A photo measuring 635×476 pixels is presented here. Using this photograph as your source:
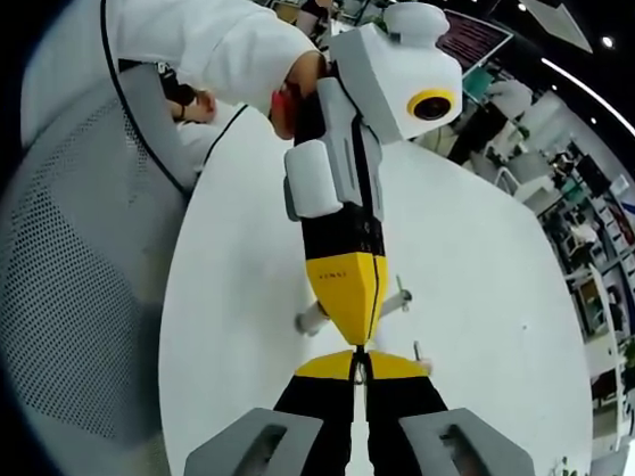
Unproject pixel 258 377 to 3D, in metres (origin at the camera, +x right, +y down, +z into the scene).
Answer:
(-0.055, 0.120, 0.183)

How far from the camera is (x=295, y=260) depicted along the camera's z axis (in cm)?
26.2

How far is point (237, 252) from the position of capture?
0.798 ft

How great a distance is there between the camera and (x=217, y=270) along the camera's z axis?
0.226m

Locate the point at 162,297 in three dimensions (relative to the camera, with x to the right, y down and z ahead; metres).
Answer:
(-0.173, 0.062, 0.220)

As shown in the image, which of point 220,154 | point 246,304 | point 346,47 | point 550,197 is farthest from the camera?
point 550,197

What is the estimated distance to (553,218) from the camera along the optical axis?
2457 millimetres

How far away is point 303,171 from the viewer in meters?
0.096

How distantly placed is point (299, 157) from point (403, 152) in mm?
472

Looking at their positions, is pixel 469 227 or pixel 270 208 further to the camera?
pixel 469 227

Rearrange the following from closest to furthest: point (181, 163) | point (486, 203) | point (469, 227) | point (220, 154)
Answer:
1. point (181, 163)
2. point (220, 154)
3. point (469, 227)
4. point (486, 203)

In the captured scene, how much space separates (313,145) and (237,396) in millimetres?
199

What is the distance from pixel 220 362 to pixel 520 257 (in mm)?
682

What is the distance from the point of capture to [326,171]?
94 mm

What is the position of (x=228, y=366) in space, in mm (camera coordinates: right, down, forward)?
(-81, 109, 180)

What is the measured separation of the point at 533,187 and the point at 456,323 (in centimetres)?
336.8

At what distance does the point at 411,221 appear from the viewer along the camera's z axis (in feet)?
1.203

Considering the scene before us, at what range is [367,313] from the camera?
0.102m

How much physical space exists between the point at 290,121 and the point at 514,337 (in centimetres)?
48.5

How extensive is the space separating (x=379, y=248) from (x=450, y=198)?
418 millimetres

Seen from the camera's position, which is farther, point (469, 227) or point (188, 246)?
point (469, 227)

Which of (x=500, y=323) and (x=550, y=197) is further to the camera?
(x=550, y=197)

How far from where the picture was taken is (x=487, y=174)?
5.042ft
